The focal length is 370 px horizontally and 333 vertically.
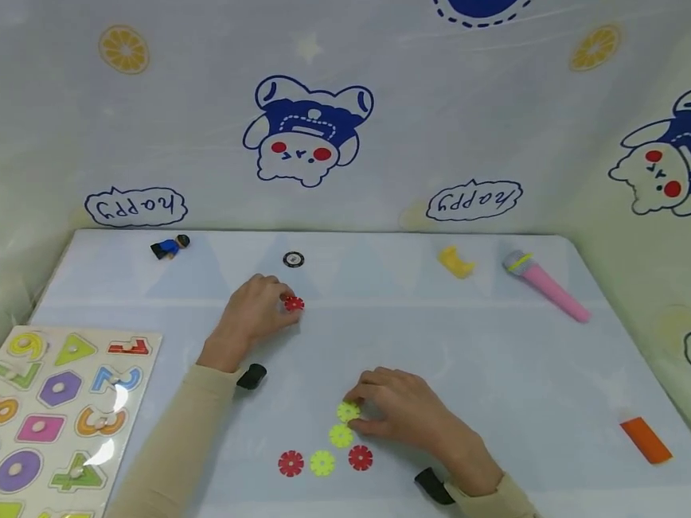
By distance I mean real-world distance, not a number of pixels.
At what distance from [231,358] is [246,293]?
4.19 inches

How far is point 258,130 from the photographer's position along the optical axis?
0.58 metres

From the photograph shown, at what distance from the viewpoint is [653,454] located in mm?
542

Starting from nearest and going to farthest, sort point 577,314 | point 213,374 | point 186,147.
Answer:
point 213,374
point 186,147
point 577,314

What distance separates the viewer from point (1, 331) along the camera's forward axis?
21.46 inches

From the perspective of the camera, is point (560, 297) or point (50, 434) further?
point (560, 297)

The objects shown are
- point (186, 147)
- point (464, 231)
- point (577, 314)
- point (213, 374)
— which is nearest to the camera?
point (213, 374)

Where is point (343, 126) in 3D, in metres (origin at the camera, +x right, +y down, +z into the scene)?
(-0.004, -0.231, 0.589)

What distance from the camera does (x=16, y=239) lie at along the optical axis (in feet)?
1.84

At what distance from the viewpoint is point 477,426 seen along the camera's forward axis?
1.755ft

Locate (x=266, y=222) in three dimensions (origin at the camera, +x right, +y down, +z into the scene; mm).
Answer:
(-155, -79, 726)

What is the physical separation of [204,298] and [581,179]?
718mm

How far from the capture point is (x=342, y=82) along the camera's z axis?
0.53 metres

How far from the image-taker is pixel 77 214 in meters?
0.65

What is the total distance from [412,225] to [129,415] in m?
0.59

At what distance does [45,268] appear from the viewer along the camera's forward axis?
2.014 ft

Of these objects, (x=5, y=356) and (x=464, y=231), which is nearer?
(x=5, y=356)

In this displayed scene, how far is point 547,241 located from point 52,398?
2.966 ft

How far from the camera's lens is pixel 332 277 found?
0.67m

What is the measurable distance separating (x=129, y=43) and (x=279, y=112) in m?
0.21

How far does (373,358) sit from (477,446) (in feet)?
0.65

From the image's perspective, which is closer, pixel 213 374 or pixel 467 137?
pixel 213 374

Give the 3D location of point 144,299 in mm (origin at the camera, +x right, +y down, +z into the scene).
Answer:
(-331, 73, 591)
